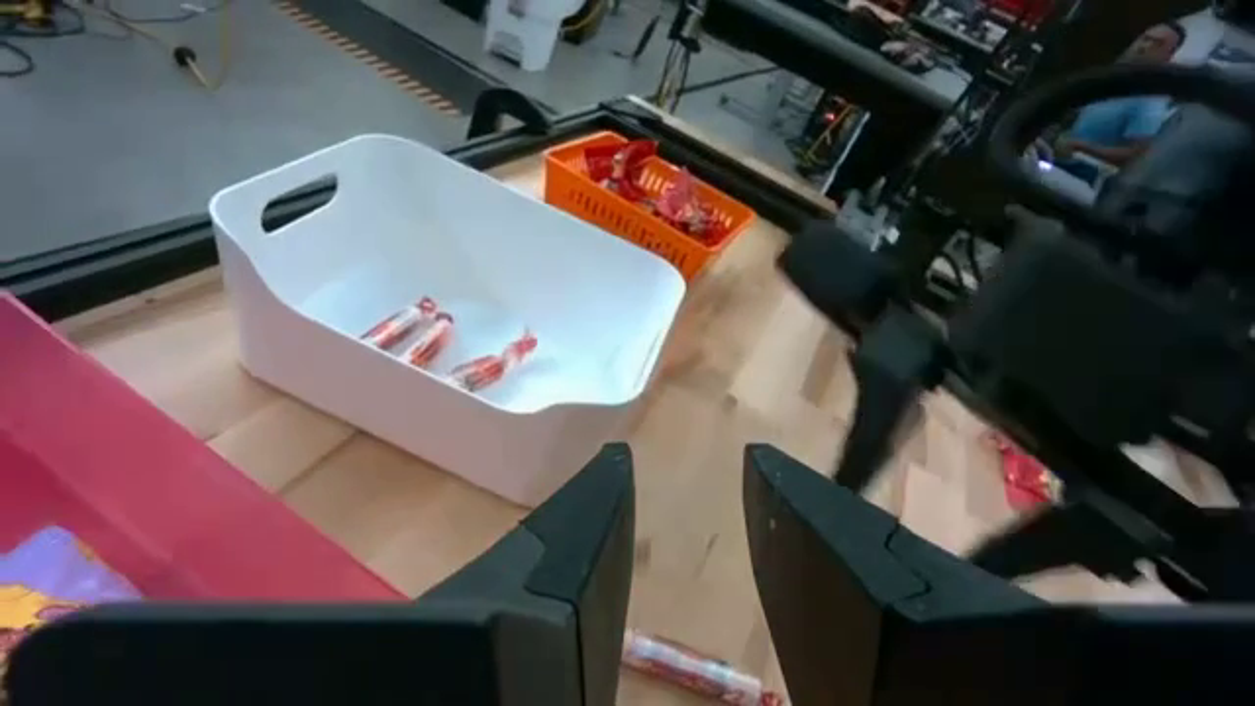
Report the depth value at the white bin at [451, 424]. Tell me briefly.
Approximately 27.3 cm.
Report the depth value at the orange bin at [591, 187]. Tell me briefly.
Approximately 46.6 cm.
Looking at the white bin at [451, 424], how wide is it? Tell me briefly.
I'd estimate 19.4 cm.
